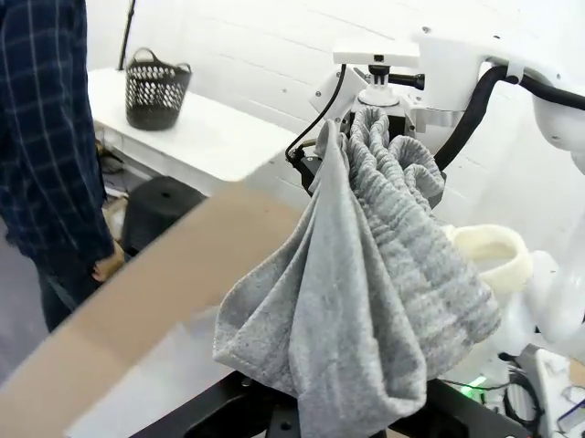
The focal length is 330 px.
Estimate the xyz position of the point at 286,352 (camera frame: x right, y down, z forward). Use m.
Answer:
(-0.001, 0.042, 0.101)

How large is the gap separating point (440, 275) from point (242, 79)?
5.818 ft

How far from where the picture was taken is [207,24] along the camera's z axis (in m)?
1.558

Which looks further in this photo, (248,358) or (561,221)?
(561,221)

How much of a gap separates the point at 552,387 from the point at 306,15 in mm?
1871

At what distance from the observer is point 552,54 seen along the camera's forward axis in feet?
3.641

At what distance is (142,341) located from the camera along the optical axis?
0.440m

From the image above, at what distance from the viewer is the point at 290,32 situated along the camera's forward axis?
1485 mm

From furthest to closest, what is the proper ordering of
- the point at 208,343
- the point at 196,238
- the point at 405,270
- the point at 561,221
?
the point at 561,221 > the point at 196,238 > the point at 208,343 > the point at 405,270

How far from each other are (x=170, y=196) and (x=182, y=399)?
91.8 cm

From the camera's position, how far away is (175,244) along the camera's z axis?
2.062ft

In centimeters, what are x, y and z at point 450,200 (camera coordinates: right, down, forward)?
(84.0, -11.6, 160.1)

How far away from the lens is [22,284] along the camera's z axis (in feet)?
3.999

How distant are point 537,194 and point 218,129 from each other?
1.602 m

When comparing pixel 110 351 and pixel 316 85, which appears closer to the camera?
pixel 110 351

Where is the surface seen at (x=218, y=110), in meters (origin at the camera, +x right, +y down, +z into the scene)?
(-0.296, -0.460, 1.289)

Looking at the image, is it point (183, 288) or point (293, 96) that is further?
point (293, 96)

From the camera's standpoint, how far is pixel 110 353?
0.403 m

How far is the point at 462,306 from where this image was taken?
9.0 centimetres

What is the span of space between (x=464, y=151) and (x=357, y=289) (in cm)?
165.7

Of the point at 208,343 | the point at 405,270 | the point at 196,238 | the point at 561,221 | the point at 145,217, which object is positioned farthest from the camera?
the point at 561,221

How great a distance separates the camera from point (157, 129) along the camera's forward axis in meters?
0.998

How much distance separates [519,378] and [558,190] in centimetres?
112.2
